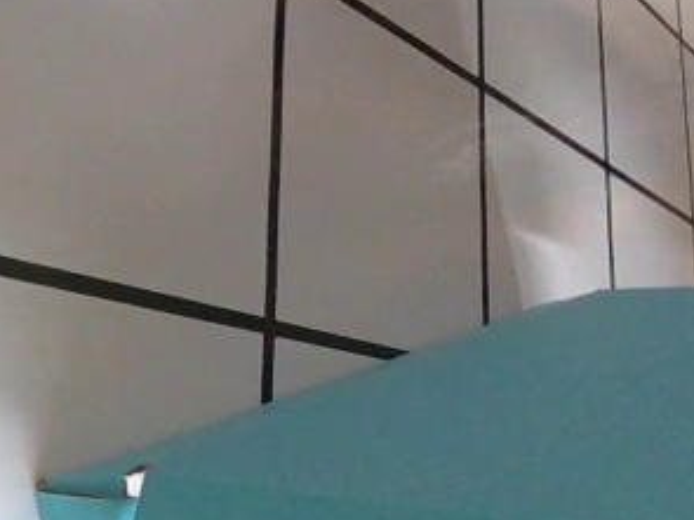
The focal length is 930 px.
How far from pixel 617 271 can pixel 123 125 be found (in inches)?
9.94

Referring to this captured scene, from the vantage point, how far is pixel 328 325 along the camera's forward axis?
242 millimetres

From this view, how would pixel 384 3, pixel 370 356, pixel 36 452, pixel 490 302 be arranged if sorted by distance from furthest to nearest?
pixel 490 302
pixel 384 3
pixel 370 356
pixel 36 452

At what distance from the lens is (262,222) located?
0.228m

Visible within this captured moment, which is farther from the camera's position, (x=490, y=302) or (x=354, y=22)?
(x=490, y=302)

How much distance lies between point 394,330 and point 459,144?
2.98 inches

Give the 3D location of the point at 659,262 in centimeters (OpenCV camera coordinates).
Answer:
(14.2, 0.1, 43.2)

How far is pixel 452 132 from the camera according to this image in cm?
30.5

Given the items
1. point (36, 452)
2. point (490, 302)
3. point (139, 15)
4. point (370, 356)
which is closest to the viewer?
point (36, 452)

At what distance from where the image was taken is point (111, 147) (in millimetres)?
195

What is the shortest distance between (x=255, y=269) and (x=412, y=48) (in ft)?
0.351

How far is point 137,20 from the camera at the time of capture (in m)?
0.206

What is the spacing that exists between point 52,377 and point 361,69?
13.7cm

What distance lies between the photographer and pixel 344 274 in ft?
0.821

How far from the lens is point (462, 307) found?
29.4 centimetres

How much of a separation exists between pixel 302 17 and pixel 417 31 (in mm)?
56

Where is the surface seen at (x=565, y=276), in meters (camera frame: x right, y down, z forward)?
(0.081, 0.006, 0.353)

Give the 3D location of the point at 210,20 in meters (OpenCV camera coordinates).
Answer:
(-0.033, -0.058, 0.225)

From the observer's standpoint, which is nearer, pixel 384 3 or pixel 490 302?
pixel 384 3

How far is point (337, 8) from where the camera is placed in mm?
266

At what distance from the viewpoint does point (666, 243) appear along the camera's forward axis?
44.1 centimetres

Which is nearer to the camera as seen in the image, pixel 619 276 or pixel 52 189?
pixel 52 189

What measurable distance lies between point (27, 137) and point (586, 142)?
0.866ft
